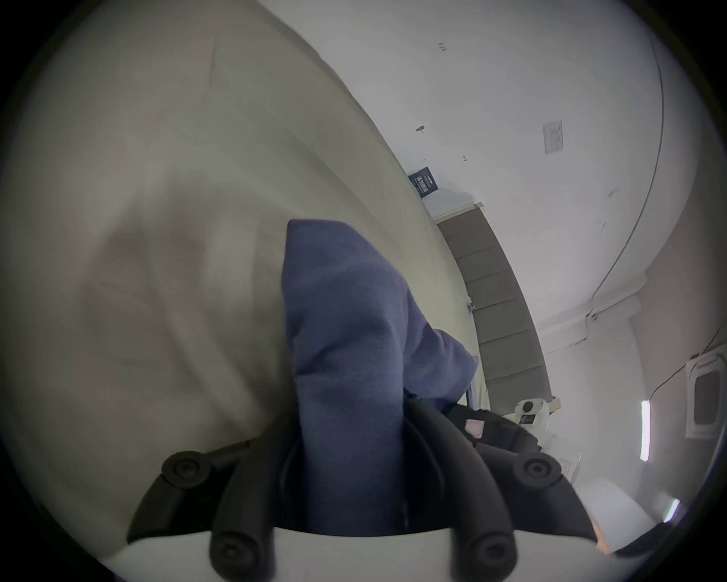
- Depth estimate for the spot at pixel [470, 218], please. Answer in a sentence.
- Seen from the camera, the spot at pixel [470, 218] lies at a depth of 1.129 m.
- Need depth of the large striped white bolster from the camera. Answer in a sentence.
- I can't find the large striped white bolster in this picture.
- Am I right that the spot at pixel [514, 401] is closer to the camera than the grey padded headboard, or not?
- yes
